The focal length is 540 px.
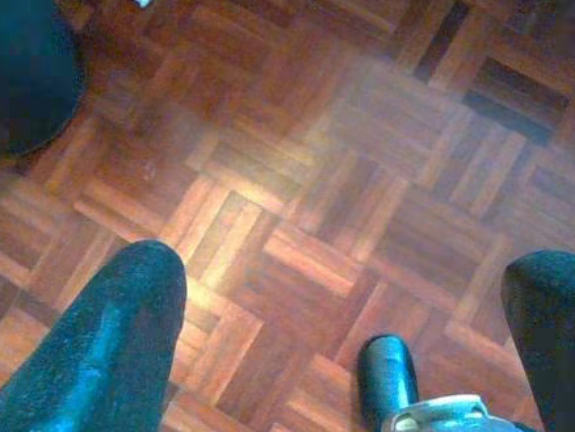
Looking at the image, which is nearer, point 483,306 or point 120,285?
point 120,285

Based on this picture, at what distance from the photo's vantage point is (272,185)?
27.12 inches

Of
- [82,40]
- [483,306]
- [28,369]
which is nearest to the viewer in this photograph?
[28,369]

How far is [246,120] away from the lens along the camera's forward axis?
2.317 feet

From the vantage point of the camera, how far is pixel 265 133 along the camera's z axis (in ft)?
2.30

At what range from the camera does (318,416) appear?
0.64 m

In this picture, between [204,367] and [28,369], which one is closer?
[28,369]

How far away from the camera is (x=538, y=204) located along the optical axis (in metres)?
0.66

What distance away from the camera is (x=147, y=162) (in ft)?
2.33

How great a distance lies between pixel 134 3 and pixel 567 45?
1.919 ft

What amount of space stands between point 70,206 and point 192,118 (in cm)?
19.9

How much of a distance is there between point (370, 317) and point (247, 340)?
0.16 metres

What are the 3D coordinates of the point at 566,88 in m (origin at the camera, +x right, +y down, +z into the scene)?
(0.364, -0.166, 0.681)

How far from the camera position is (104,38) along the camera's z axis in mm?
742

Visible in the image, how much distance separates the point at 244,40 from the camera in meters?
0.72

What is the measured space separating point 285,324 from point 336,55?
0.36 meters

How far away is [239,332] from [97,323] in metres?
0.61

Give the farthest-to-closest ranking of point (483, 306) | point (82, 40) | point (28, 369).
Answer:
point (82, 40) > point (483, 306) > point (28, 369)

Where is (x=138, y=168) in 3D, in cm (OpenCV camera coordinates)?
(-19.6, -6.2, 70.8)

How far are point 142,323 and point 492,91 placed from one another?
704 mm

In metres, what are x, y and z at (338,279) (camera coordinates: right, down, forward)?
(0.064, 0.080, 0.663)

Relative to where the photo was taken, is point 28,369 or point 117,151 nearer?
point 28,369

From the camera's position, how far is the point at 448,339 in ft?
2.11
